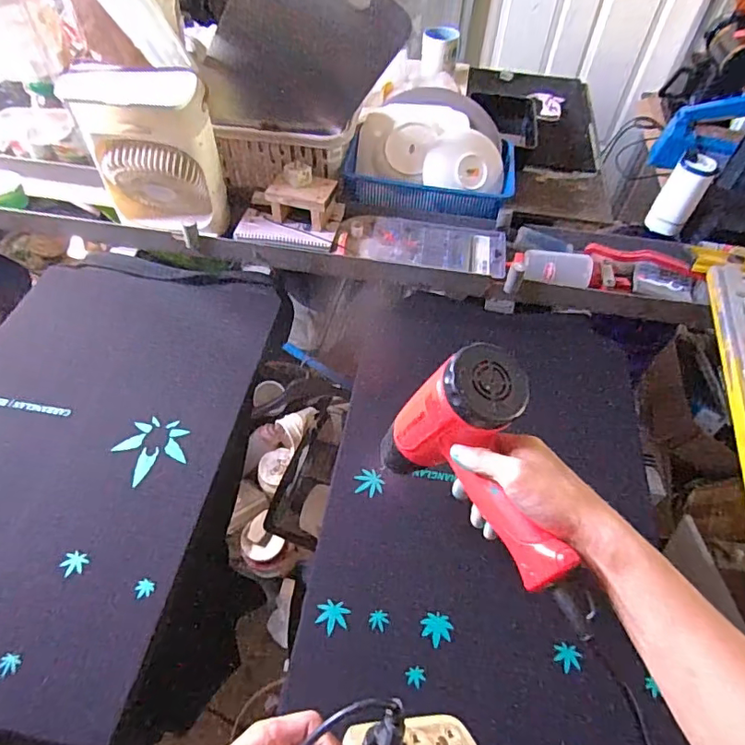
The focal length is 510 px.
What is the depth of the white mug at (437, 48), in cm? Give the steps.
Edges: (440, 26), (440, 72)
Real size: about 11.7 cm
Size in pixels = 72 - 26 = 46 px
Depth = focal length * real size / size in pixels = 510 * 11.7 / 46 = 129.7 cm
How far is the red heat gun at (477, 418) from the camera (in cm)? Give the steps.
Edges: (403, 406), (581, 563)
Real size: about 20.4 cm
Size in pixels = sqrt((581 - 403)^2 + (563 - 406)^2) = 237 px
Depth = focal length * real size / size in pixels = 510 * 20.4 / 237 = 43.9 cm
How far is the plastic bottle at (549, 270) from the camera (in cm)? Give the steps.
Edges: (508, 270), (593, 269)
Real size: about 14.7 cm
Size in pixels = sqrt((593 - 508)^2 + (270 - 269)^2) = 85 px
Depth = focal length * real size / size in pixels = 510 * 14.7 / 85 = 88.2 cm
